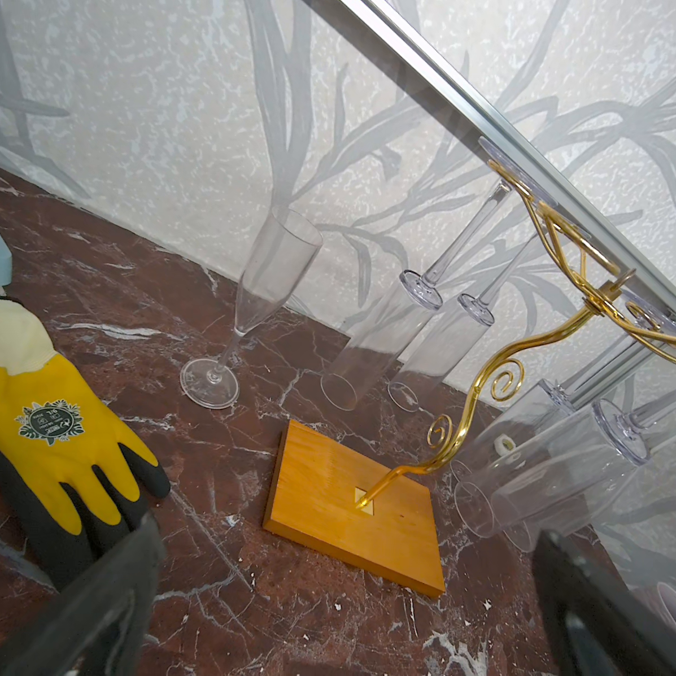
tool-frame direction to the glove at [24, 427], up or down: down
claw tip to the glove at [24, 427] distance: 11.4 inches
